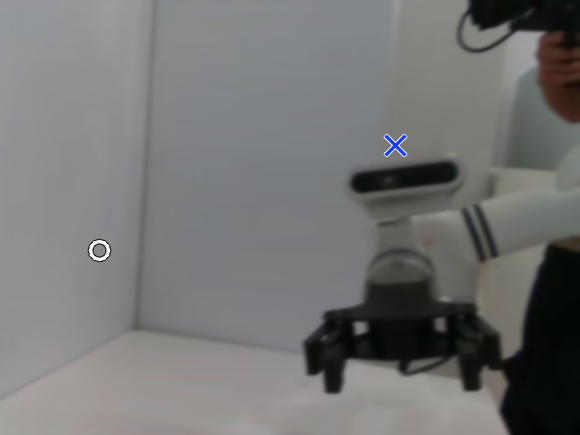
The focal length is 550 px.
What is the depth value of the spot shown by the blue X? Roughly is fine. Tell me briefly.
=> It's 1.76 m away.
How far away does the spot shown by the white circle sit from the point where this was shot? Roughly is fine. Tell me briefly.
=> About 0.81 m.
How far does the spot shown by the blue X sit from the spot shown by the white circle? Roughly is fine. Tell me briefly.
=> My estimate is 1.17 m.
